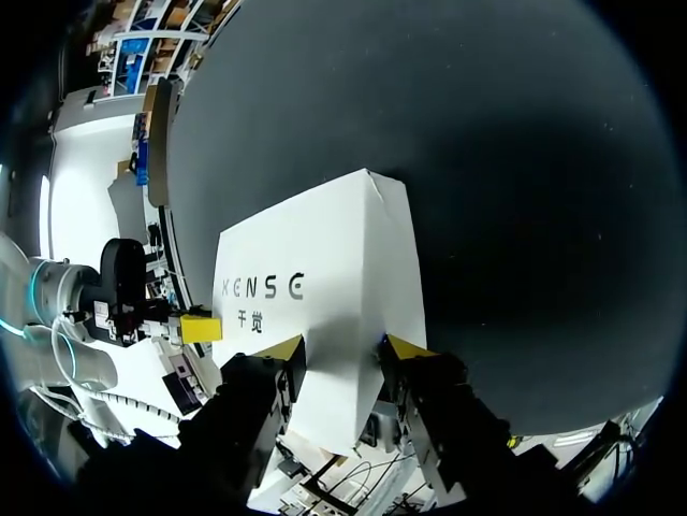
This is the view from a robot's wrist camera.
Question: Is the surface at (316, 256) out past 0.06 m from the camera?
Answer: Yes.

